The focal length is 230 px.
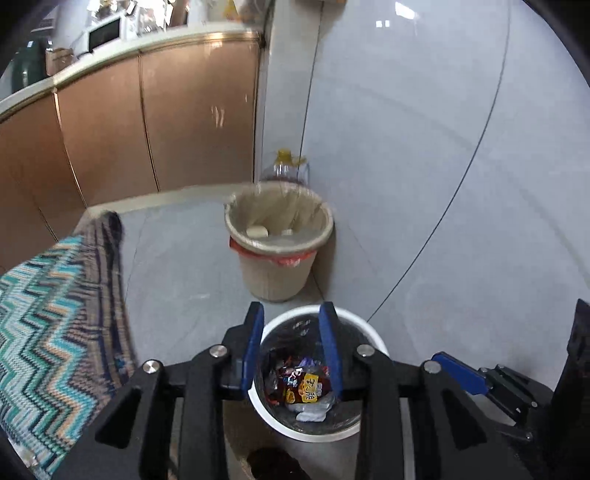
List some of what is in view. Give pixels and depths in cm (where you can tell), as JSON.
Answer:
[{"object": "beige bin", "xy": [277, 269]}, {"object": "snack wrappers", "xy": [300, 383], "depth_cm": 40.6}, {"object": "white bin", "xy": [363, 328], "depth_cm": 38.5}]

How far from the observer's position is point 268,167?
79.0 cm

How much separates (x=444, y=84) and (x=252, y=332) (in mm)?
346

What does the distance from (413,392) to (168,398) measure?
9.1cm

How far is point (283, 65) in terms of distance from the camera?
52.4 cm

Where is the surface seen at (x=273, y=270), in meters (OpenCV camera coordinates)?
(-0.046, 0.055, 0.563)

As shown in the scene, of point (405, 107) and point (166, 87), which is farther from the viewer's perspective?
point (166, 87)

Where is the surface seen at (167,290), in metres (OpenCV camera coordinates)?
(-0.424, 0.142, 0.676)

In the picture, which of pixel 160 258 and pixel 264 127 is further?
pixel 160 258

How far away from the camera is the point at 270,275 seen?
591mm

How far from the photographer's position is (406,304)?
34.7cm

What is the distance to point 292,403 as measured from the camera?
15.39 inches

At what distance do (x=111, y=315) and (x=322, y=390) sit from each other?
0.41 m

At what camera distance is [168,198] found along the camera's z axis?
0.94 m

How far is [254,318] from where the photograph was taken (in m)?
0.10

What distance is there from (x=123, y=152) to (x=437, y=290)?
1119 millimetres

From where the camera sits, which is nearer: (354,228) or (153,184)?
(354,228)

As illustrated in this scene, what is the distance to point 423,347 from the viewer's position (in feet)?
0.99
